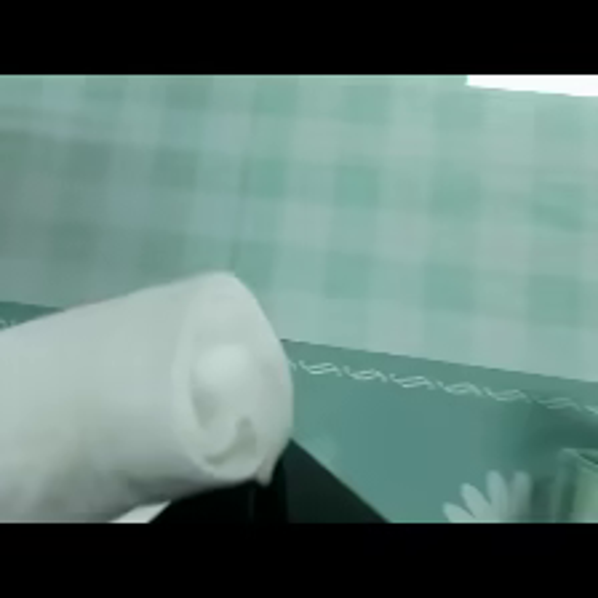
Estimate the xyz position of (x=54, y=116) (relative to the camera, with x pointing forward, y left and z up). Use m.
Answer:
(0.540, 0.180, 0.190)

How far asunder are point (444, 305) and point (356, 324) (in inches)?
2.69

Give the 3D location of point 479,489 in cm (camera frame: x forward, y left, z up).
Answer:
(44.4, -15.9, -11.4)

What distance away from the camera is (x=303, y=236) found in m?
0.49

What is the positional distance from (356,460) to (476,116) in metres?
0.29

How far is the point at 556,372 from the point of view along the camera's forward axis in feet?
1.48

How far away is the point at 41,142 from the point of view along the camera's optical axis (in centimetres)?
53.5

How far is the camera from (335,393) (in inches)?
18.47

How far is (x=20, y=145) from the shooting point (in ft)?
1.76

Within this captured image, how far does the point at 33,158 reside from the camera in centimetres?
53.4

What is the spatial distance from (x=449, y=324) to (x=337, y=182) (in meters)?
0.15

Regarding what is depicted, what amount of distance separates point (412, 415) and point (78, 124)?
37.4 centimetres

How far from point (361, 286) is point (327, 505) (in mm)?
356

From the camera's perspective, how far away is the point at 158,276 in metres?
0.50

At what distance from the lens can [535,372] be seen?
0.45 meters

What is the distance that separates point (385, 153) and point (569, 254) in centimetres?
16.2

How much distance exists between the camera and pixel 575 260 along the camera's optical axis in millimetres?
464

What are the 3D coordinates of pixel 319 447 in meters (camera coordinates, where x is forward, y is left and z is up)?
(0.464, -0.045, -0.087)
